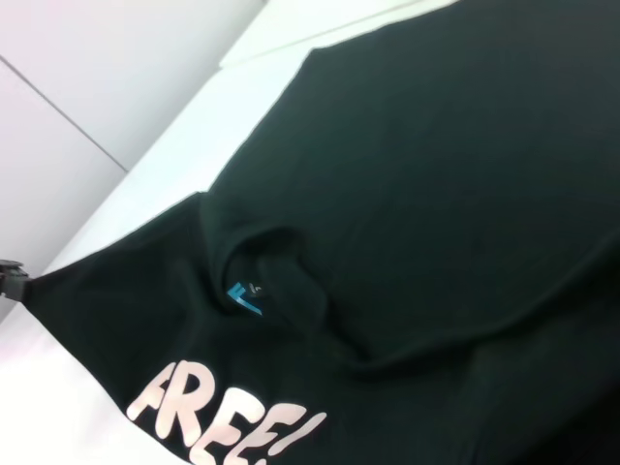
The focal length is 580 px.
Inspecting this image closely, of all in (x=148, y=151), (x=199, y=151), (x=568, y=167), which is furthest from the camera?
(x=148, y=151)

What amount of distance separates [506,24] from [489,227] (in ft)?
0.706

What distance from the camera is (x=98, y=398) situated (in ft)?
1.586

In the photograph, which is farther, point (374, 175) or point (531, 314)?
point (374, 175)

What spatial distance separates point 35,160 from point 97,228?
0.155m

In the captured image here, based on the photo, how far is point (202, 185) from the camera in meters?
0.656

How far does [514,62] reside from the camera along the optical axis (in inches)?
16.80

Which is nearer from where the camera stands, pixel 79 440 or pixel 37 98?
pixel 79 440

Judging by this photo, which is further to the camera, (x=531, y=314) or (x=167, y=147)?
(x=167, y=147)

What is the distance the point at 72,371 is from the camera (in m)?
0.550

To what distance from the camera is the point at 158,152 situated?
860 mm

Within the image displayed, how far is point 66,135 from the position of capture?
87.9 centimetres

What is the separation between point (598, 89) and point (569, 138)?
4.0 cm

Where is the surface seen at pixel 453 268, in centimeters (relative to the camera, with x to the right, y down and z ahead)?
(7.8, 2.0, 33.1)

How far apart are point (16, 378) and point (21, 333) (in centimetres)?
9.8

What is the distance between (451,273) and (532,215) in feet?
0.174

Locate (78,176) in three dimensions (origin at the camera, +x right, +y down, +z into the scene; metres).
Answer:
(-0.359, -0.087, 0.897)

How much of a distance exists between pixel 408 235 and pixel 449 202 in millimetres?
33

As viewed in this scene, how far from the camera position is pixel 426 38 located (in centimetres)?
53.1

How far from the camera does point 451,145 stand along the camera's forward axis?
406mm

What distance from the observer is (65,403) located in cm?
51.4

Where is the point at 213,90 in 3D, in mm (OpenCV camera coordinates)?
(-154, -217, 889)

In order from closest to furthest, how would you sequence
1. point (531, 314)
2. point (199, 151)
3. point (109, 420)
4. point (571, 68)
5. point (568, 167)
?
point (531, 314)
point (568, 167)
point (571, 68)
point (109, 420)
point (199, 151)
